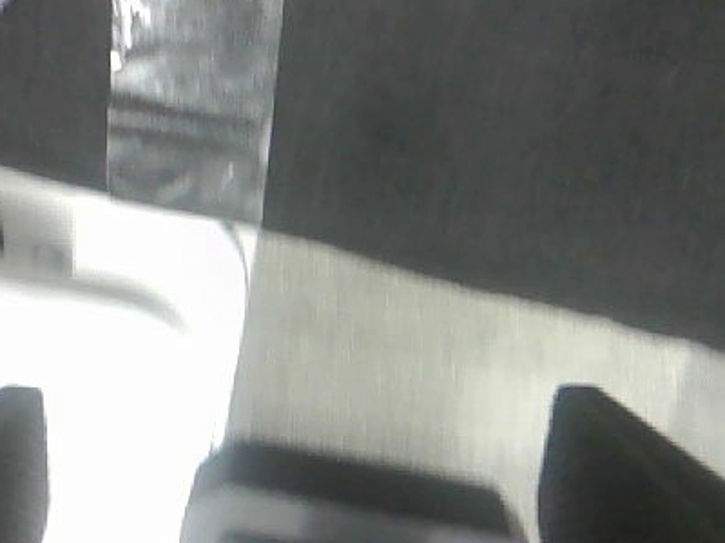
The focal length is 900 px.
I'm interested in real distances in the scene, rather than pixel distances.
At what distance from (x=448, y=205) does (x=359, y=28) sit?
56 millimetres

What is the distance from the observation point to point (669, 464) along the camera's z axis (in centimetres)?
9.7

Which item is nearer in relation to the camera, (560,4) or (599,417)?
(599,417)

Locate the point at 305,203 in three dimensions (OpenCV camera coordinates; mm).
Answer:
(-16, -19, 257)

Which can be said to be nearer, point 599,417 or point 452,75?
point 599,417

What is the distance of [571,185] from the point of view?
258mm

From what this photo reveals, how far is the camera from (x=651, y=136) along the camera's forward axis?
10.01 inches

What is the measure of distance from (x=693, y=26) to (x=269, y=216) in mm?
124

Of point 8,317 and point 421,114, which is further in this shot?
point 8,317

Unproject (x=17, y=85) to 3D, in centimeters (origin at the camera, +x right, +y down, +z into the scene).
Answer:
(-9.5, -5.1, 24.1)

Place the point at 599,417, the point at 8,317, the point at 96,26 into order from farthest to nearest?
the point at 8,317 > the point at 96,26 > the point at 599,417

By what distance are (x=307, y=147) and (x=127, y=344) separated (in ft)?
0.78

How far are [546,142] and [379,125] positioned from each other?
1.82 inches

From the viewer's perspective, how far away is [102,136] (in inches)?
9.71

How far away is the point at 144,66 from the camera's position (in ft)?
0.79

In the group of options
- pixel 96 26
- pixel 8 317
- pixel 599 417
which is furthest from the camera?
pixel 8 317

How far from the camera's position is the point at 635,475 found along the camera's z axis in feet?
0.32

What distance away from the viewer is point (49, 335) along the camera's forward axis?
0.45 metres

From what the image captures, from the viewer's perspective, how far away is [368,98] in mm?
246

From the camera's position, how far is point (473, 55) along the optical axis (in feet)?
0.80

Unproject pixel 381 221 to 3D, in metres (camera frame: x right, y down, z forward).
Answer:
(0.005, -0.014, 0.260)

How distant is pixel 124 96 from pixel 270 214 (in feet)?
0.17
